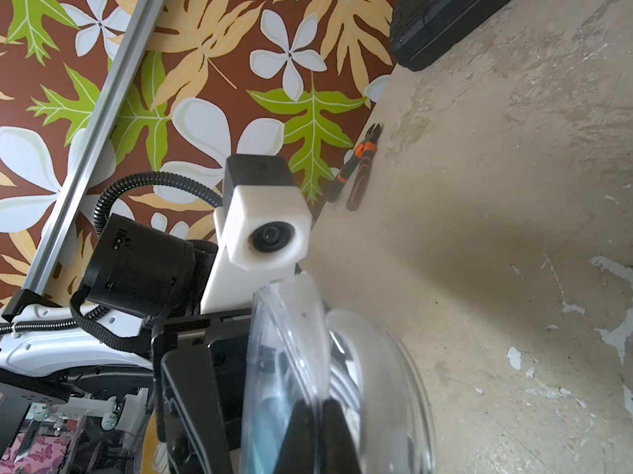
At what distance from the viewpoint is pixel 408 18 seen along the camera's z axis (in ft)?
1.67

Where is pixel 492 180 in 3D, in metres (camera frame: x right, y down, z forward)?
(0.194, -0.058, 0.370)

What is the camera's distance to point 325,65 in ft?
2.12

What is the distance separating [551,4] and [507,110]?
0.414 ft

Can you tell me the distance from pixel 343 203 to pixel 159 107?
356mm

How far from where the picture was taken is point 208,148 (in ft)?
2.02

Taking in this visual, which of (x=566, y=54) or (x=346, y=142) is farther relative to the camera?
(x=346, y=142)

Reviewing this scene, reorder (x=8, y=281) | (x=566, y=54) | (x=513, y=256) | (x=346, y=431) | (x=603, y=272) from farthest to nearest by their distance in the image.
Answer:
1. (x=8, y=281)
2. (x=566, y=54)
3. (x=513, y=256)
4. (x=603, y=272)
5. (x=346, y=431)

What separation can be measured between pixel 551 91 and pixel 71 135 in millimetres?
665

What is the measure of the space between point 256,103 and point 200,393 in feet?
1.86

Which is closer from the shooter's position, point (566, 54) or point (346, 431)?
point (346, 431)

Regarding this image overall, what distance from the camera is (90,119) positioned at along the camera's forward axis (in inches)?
19.90

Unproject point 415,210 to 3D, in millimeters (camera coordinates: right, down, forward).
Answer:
(135, -34, 457)

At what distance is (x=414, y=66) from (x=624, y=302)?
0.43 metres

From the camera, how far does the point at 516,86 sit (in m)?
0.39

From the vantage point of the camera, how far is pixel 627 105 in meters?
0.28

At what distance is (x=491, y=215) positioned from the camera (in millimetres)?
357

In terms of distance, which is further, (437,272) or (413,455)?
(437,272)

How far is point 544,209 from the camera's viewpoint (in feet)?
1.02

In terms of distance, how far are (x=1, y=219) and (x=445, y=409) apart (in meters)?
0.69

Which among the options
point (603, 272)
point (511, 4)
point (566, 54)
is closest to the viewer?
point (603, 272)

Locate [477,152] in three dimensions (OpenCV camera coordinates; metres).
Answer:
(0.193, -0.095, 0.401)

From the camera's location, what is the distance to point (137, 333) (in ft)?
0.95
